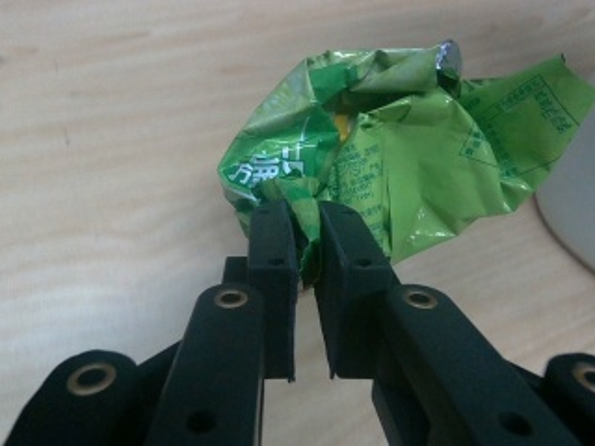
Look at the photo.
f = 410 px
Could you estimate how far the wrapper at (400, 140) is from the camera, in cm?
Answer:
The camera is 12.5 centimeters from the wrapper at (400, 140).
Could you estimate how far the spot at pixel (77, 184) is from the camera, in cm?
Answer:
The camera is 19.1 centimeters from the spot at pixel (77, 184).
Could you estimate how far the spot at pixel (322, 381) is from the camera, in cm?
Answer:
The camera is 15.6 centimeters from the spot at pixel (322, 381).
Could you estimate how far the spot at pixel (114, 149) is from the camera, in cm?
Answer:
The camera is 20.7 centimeters from the spot at pixel (114, 149).
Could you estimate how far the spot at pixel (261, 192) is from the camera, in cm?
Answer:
The camera is 12.1 centimeters from the spot at pixel (261, 192).
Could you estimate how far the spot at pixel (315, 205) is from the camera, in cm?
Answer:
The camera is 10.9 centimeters from the spot at pixel (315, 205).
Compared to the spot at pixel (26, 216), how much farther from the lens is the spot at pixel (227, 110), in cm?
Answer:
Depth difference is 5.4 centimeters.
